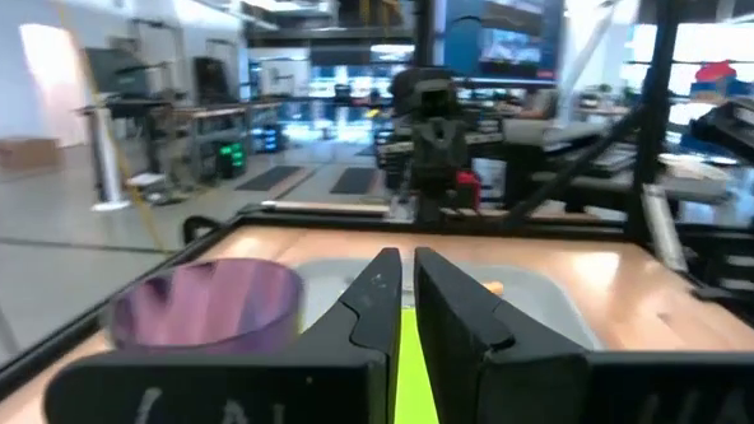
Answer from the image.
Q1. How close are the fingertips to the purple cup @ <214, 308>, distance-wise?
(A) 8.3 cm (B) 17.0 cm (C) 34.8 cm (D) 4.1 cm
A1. (B) 17.0 cm

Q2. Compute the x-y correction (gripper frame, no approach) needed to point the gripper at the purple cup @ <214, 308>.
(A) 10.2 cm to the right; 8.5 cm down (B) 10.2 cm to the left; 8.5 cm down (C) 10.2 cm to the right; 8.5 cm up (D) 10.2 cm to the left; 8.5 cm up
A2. (B) 10.2 cm to the left; 8.5 cm down

